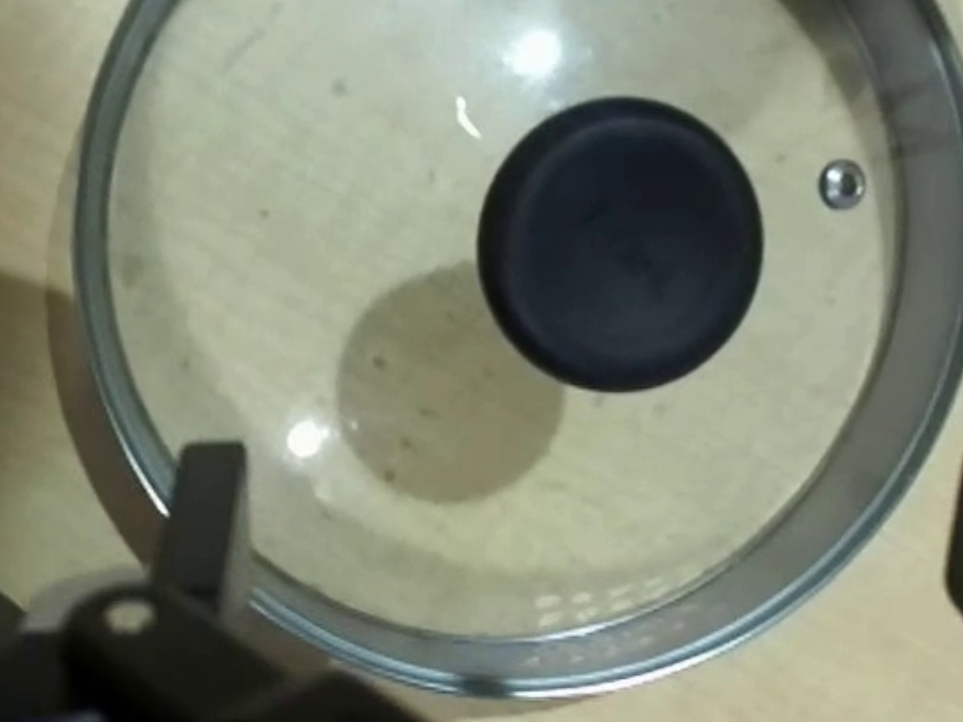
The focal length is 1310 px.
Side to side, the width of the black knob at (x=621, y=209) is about 5.5 centimetres.
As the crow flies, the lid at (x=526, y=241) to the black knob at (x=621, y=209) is 1.9 centimetres.
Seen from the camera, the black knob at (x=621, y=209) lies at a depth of 24.9 centimetres.
